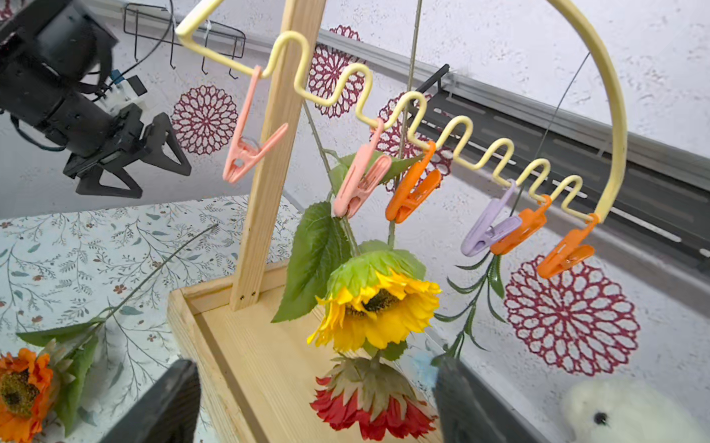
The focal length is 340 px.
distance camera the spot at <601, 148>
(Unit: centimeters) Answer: 47.7 centimeters.
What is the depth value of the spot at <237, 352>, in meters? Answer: 0.496 meters.
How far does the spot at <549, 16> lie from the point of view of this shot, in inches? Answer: 20.3 inches.
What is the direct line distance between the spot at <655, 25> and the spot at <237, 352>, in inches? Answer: 27.2 inches.
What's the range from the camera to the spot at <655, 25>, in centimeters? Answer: 45.2 centimeters.
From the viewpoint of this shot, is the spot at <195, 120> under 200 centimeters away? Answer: Yes.
